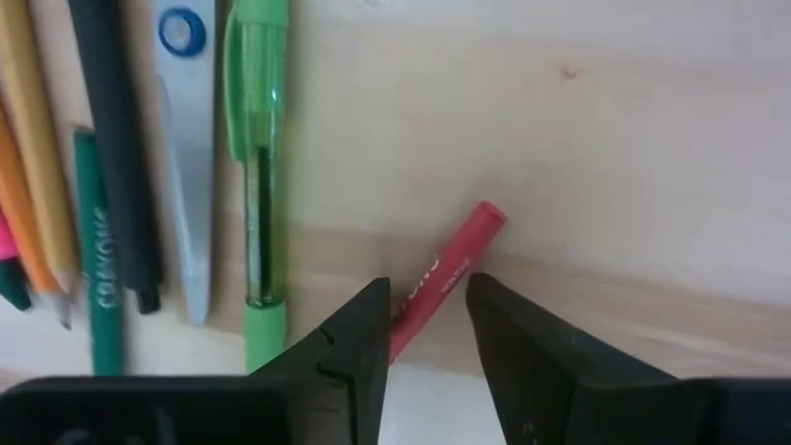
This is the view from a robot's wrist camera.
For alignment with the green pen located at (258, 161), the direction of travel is left.
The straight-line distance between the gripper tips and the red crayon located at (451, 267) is 1.6 cm.
